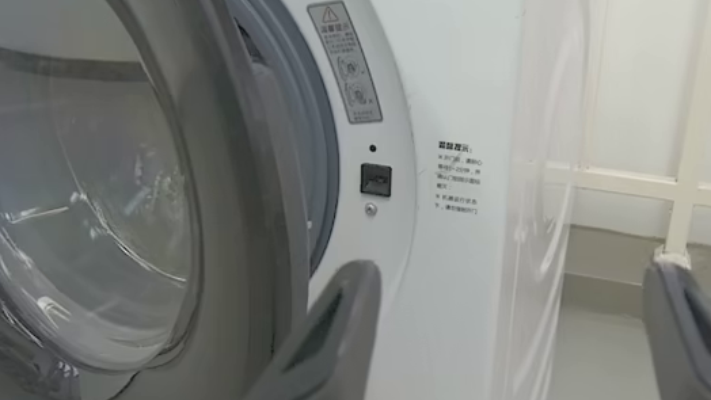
How much is the distance from the surface at (649, 65) to the surface at (411, 224)?
=> 0.887 m
How much is the distance from the surface at (559, 118) to the surface at (536, 137)?
=> 0.105 m
How much is the distance from the surface at (239, 96) to the surface at (520, 296)?
=> 0.299 m
Would the surface at (559, 118) be more than 1 m from the camera in this shot?
=> No
From this vantage point, how far off is the surface at (411, 224)?
=> 0.458 m
How far from the camera would you say the surface at (536, 137) is?
=> 0.462 m
